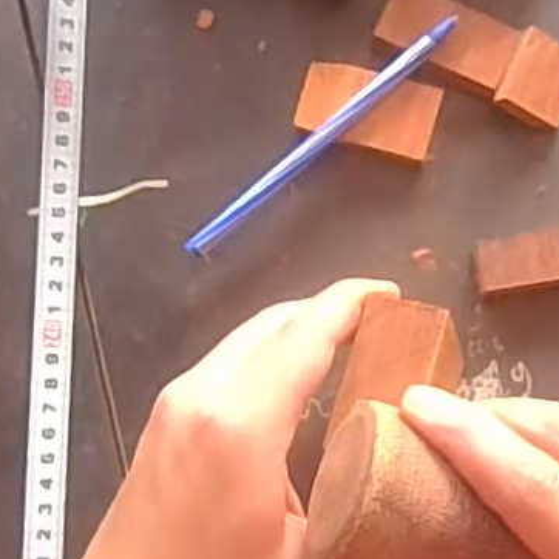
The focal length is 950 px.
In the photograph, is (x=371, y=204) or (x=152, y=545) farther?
(x=371, y=204)

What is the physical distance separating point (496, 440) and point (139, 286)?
18.6 centimetres

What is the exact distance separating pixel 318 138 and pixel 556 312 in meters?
0.12

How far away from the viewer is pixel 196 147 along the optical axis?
1.311 ft

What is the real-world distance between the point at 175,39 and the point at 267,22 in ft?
0.13

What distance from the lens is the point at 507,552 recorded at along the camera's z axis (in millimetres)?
251

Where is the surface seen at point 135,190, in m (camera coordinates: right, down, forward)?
(-0.059, -0.036, 0.400)

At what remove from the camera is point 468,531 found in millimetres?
250

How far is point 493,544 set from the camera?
251 millimetres

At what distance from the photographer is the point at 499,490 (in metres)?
0.24

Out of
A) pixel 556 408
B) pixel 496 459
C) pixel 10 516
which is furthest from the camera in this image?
pixel 10 516

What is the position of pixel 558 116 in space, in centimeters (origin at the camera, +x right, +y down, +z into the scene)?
(11.2, -6.5, 38.2)

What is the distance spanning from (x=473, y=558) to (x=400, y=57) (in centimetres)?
20.8

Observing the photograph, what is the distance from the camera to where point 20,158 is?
0.40 metres

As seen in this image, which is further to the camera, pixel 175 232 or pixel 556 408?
pixel 175 232

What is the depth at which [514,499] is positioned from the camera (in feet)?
0.80

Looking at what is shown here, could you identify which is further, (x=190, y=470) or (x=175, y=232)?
(x=175, y=232)

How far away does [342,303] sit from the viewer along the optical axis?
12.39 inches

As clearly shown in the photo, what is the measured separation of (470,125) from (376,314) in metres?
0.11

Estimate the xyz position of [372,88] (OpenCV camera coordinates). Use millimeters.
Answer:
(37, -75, 382)

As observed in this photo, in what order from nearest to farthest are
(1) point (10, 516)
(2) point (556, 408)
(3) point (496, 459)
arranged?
(3) point (496, 459) < (2) point (556, 408) < (1) point (10, 516)

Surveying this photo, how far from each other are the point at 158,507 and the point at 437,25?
8.63 inches

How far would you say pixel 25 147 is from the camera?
40.3 cm
